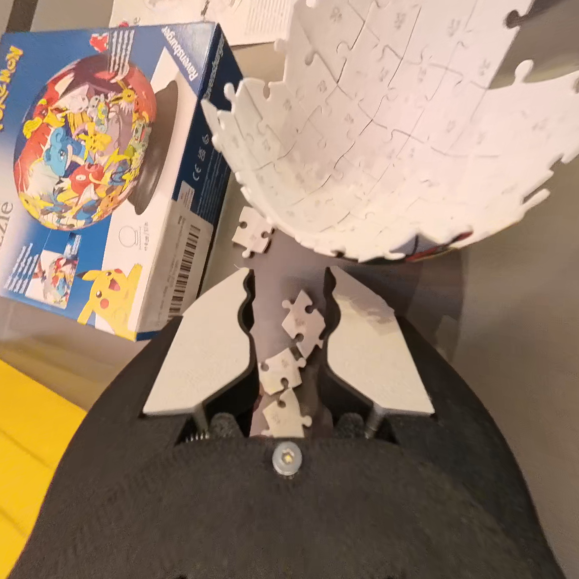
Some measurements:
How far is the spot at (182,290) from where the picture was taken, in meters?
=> Around 0.163 m
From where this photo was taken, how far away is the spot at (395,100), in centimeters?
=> Around 13.4 cm
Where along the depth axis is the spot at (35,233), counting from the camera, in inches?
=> Around 6.3 in
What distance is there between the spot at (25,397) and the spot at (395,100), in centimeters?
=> Around 32.6 cm
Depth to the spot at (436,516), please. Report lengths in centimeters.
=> Around 4.2 cm
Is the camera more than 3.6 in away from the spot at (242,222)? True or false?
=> True
